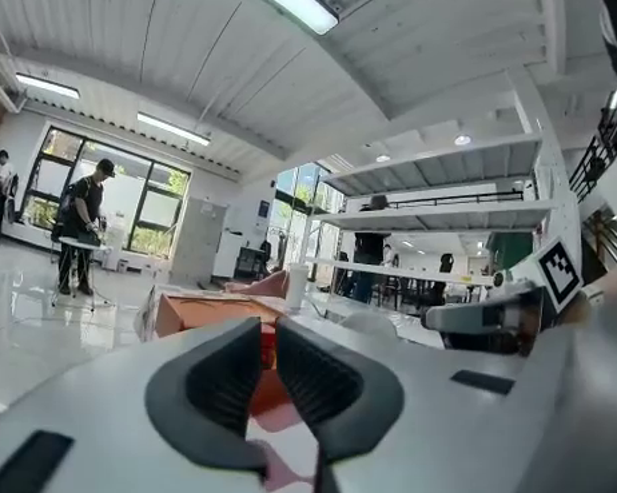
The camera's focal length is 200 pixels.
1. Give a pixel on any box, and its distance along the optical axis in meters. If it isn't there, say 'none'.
[213, 311], 0.4 m
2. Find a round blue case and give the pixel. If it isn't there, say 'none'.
none
